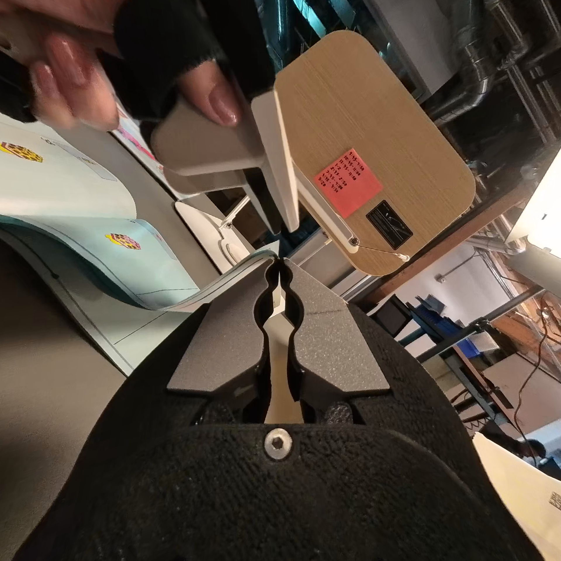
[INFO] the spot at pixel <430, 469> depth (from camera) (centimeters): 5
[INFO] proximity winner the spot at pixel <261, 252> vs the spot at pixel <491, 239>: spot at pixel <261, 252>
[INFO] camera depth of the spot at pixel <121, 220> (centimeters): 21
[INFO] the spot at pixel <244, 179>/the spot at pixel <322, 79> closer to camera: spot at pixel <244, 179>
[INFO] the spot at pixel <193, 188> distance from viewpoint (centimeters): 15
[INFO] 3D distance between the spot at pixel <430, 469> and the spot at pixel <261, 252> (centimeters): 12
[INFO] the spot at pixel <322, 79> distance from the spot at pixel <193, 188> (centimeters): 34
